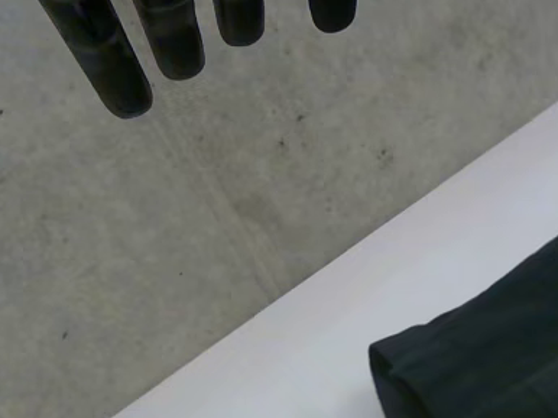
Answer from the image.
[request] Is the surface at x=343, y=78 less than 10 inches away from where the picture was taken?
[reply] No.
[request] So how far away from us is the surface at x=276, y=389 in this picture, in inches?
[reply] About 17.4 inches.
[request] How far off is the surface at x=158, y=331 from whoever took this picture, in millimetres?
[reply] About 632 millimetres.
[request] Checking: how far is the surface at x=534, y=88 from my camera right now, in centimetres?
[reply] About 79.8 centimetres.
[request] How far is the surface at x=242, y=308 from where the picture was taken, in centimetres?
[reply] About 66.0 centimetres.
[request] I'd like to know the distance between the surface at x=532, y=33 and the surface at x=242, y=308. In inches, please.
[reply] About 22.4 inches.
